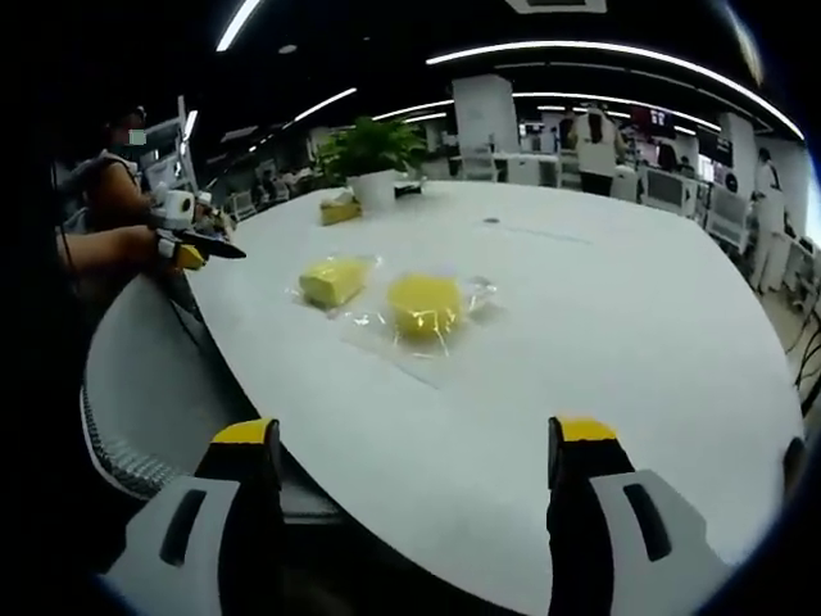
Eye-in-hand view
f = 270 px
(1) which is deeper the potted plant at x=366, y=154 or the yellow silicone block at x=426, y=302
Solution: The potted plant.
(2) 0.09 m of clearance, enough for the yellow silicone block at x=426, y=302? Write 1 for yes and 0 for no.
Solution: 1
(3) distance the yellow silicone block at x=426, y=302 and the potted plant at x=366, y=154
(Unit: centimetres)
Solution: 67.6 cm.
